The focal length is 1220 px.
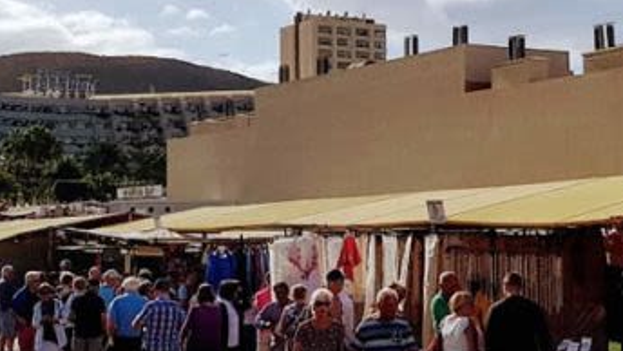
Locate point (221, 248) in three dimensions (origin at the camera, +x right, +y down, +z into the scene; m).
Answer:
(-1.55, 1.28, 21.32)

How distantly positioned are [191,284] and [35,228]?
752cm

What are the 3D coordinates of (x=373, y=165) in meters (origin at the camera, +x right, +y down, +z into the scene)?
(1.60, -0.25, 31.11)

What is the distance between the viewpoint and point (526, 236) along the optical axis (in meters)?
13.6

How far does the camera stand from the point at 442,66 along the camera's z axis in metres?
28.6

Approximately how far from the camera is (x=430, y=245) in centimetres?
1458

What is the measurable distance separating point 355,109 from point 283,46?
12.9m

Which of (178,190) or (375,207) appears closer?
(375,207)

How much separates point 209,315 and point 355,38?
45.7 m

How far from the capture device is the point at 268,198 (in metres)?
37.1

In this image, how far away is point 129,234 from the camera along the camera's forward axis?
24.8 metres

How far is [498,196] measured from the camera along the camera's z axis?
15.9m

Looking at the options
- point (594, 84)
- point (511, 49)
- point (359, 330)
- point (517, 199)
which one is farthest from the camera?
point (511, 49)

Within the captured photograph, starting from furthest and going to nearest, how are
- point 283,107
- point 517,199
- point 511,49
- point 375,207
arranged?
1. point 283,107
2. point 511,49
3. point 375,207
4. point 517,199

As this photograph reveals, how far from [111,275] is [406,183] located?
12.9m

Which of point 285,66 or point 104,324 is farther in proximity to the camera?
point 285,66

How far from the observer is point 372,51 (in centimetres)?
6283

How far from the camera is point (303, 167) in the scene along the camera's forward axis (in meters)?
35.3

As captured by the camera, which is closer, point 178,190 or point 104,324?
point 104,324

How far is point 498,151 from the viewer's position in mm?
26122

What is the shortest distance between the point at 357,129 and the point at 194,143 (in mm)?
13341

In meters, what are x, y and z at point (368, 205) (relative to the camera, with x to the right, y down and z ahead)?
(0.90, 0.47, 19.07)

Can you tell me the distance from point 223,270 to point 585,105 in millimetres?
8175
